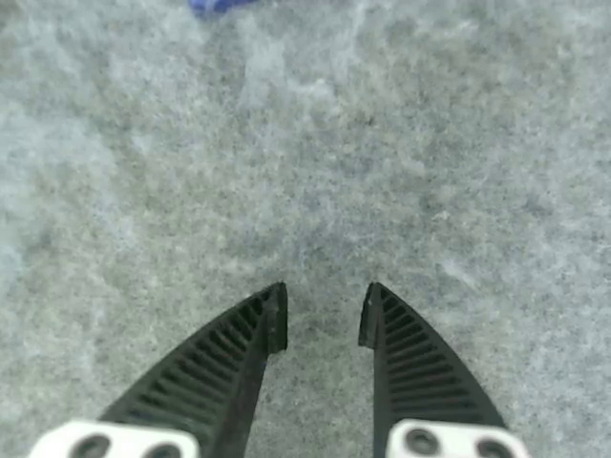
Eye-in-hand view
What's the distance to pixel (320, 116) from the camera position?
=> It's 13.2 centimeters away.
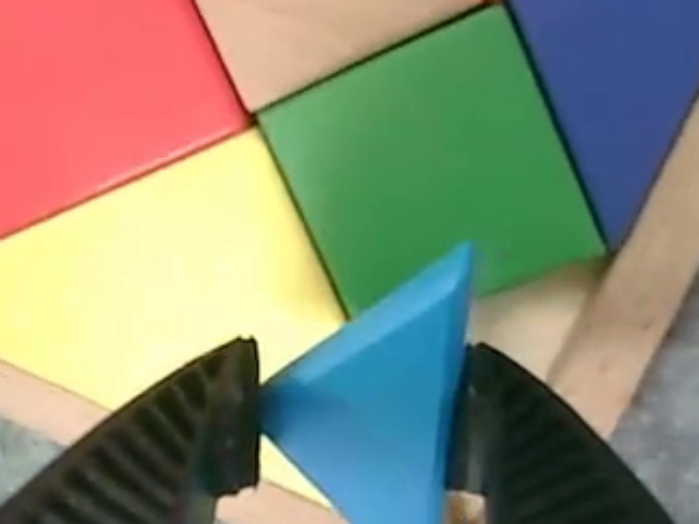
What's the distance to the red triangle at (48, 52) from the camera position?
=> It's 14.4 centimeters away.
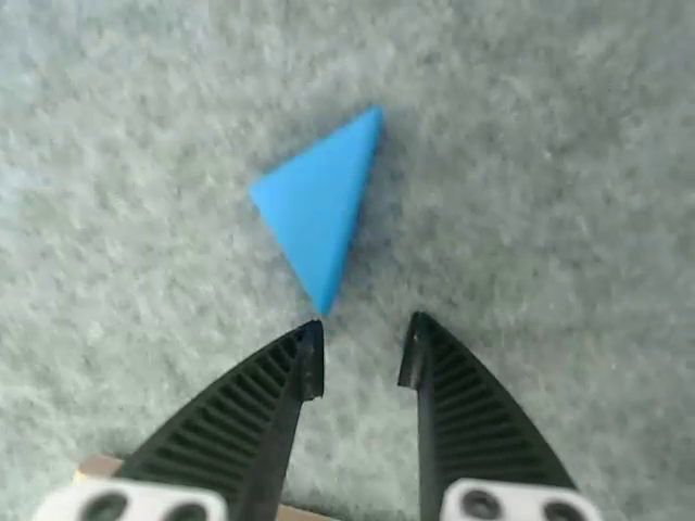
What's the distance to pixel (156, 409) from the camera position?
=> It's 14.0 centimeters away.
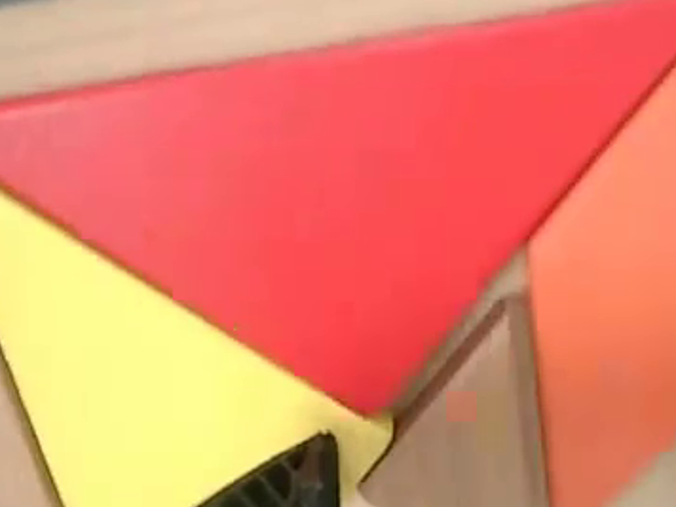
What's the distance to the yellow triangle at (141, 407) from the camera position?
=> It's 12.9 centimeters away.
